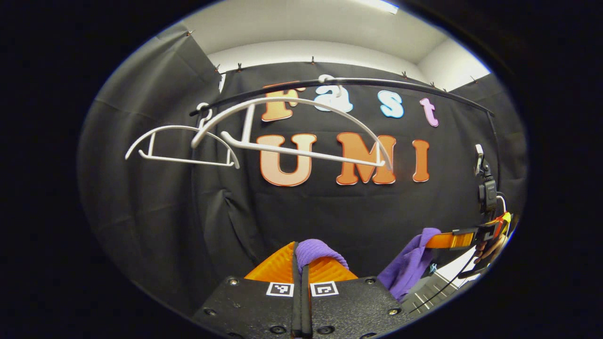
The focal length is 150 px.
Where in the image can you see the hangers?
[287,136]

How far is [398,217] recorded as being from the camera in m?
0.707

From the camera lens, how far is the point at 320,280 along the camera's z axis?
0.070 meters

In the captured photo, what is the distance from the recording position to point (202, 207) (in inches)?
25.46

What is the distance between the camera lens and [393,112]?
29.10 inches

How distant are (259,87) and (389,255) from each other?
153.4 cm

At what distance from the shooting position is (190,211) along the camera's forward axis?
20.97 inches

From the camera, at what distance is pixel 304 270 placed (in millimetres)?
82

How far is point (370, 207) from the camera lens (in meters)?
0.765

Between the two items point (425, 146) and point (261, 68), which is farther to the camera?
point (261, 68)

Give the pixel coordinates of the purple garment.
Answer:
[320,248]

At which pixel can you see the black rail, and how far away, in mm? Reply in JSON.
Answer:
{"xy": [400, 84], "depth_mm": 197}

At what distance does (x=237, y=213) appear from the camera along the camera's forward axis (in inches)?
31.23

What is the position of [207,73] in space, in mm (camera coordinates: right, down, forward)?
(-614, -723, 617)

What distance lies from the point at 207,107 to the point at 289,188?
2.022 feet

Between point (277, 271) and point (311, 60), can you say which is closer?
point (277, 271)

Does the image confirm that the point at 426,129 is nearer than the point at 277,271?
No

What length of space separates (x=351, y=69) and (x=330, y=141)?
70.0 cm

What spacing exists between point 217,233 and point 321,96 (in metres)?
1.109

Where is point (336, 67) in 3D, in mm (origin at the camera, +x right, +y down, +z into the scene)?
(250, -865, 825)
